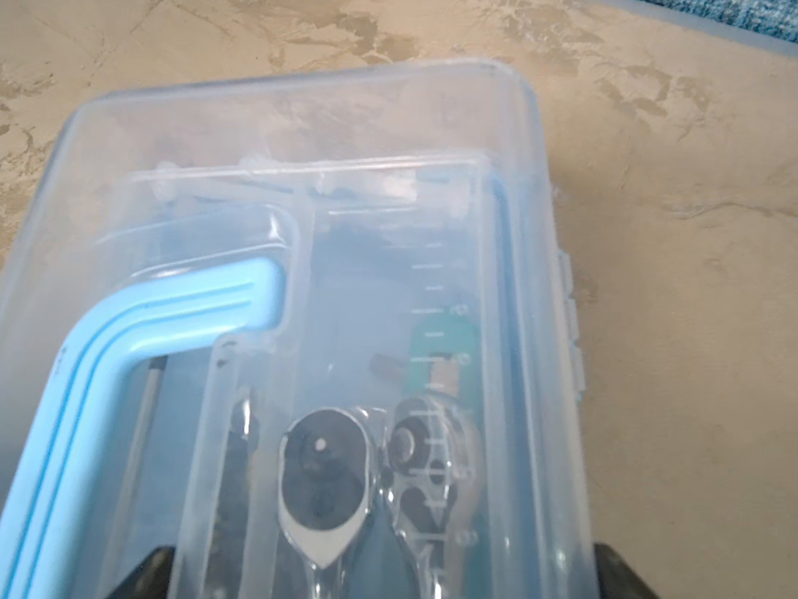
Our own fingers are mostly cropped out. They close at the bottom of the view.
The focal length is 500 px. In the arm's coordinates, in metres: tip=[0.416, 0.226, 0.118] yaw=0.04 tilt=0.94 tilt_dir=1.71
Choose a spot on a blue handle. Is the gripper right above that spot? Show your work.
Blue handle: pixel (164, 317)
Spot straight below the gripper: (414, 576)
Gap right in the image ~ -0.050 m
Gap up in the image ~ 0.053 m
Image right, in the arm's axes = (cos(yaw), sin(yaw)) = (cos(0.04), sin(0.04)) = (0.999, 0.040)
Image up, in the arm's axes = (-sin(yaw), cos(yaw)) = (-0.040, 0.999)
Move = gap right * image right + gap up * image up = -0.050 * (0.999, 0.040) + 0.053 * (-0.040, 0.999) = (-0.052, 0.051) m
New position = tip + move = (0.416, 0.226) + (-0.052, 0.051) = (0.364, 0.277) m
Length of the move = sqrt((-0.052)**2 + 0.051**2) = 0.073 m
Lined up (within 0.02 m)? 0.073 >= 0.02, so no
